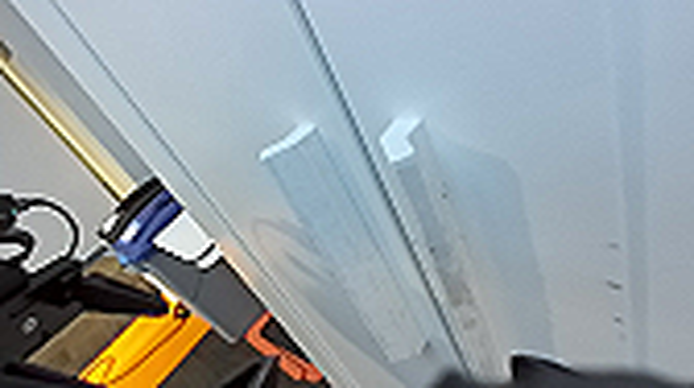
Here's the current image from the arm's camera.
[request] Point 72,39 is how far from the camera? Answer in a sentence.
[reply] The range from the camera to point 72,39 is 0.349 metres.
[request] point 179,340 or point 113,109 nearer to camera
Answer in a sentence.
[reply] Comparing how far point 179,340 and point 113,109 are from the camera, the nearer is point 113,109.
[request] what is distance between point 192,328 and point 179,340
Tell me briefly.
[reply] Straight-line distance, point 192,328 to point 179,340: 0.076 metres.
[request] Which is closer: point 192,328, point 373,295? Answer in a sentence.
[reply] When point 192,328 and point 373,295 are compared by distance to the camera, the closer is point 373,295.
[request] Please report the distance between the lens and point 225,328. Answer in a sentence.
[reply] Relative to the camera, point 225,328 sits at a depth of 1.537 metres.
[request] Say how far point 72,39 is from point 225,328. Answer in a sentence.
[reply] The straight-line distance between point 72,39 and point 225,328 is 1.403 metres.
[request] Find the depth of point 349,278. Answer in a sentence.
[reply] The estimated depth of point 349,278 from the camera is 0.241 metres.
